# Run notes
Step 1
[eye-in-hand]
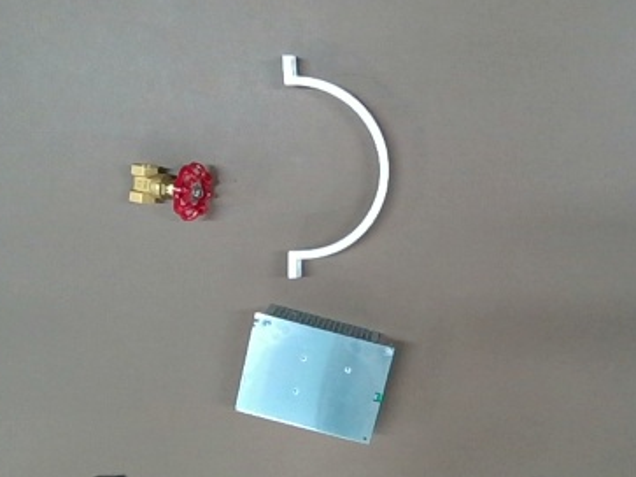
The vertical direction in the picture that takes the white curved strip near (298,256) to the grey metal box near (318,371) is down.
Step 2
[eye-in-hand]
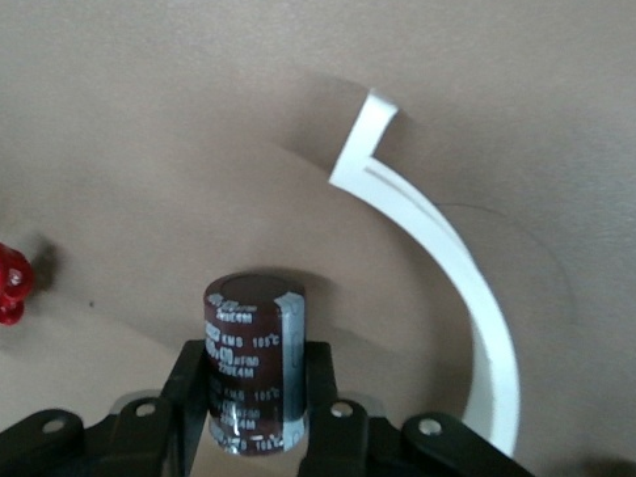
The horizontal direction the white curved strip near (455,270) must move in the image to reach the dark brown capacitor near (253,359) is left.
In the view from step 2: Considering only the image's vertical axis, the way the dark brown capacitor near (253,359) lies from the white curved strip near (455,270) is down.
